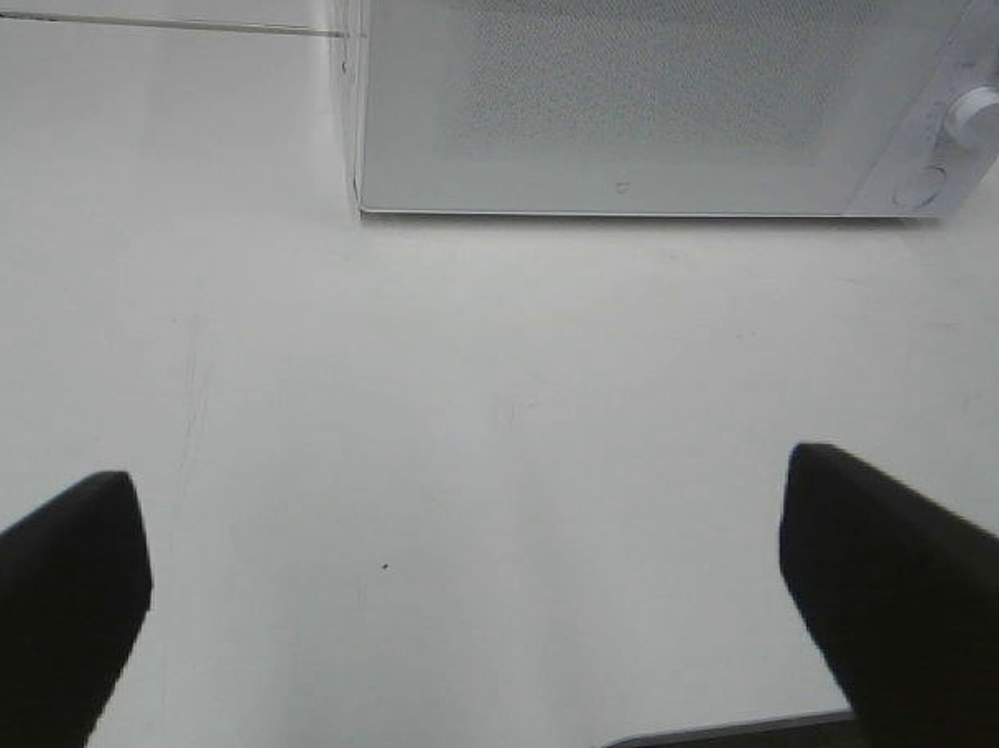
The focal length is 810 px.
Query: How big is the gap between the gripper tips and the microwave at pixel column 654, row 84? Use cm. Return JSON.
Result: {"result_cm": 39.6}
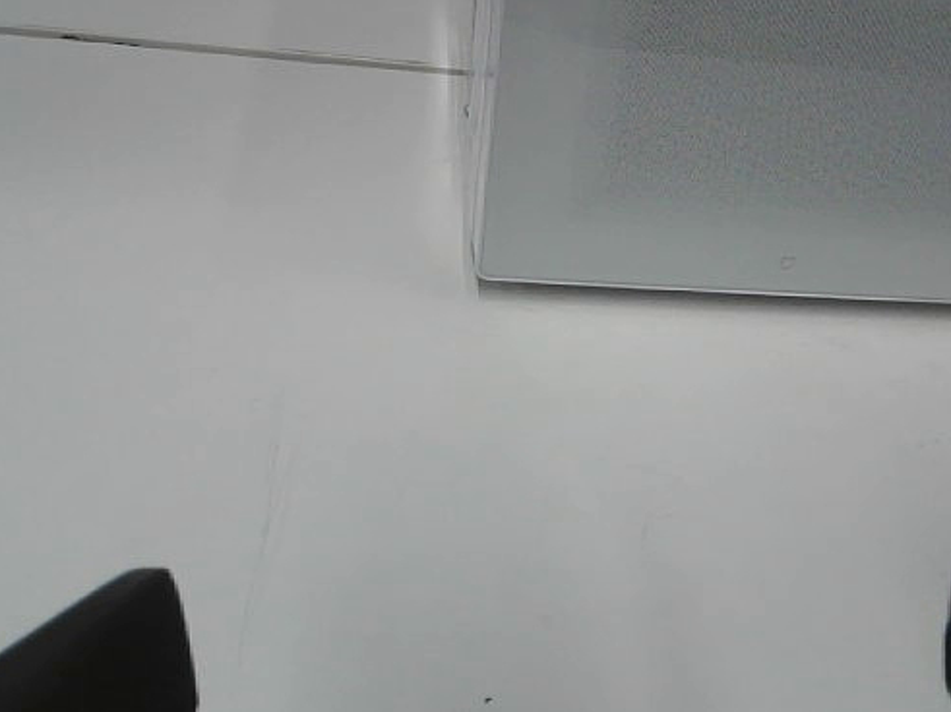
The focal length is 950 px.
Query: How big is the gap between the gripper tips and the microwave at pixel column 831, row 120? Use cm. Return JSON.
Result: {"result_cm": 33.2}
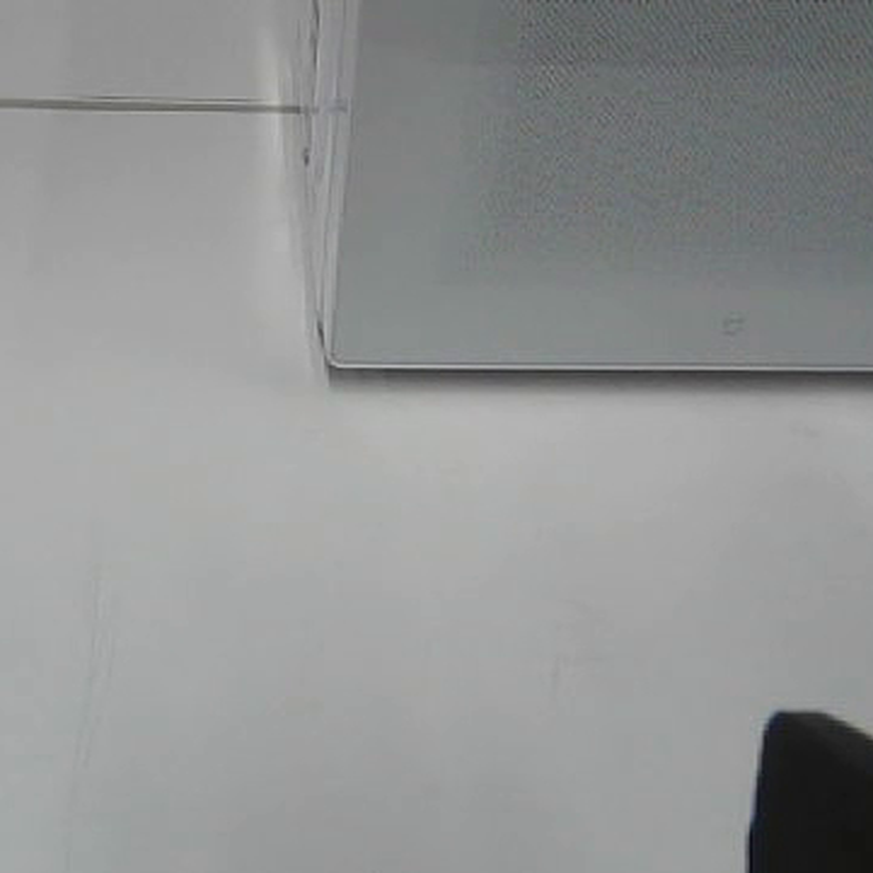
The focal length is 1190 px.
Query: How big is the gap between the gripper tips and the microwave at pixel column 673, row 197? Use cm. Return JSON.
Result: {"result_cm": 33.4}
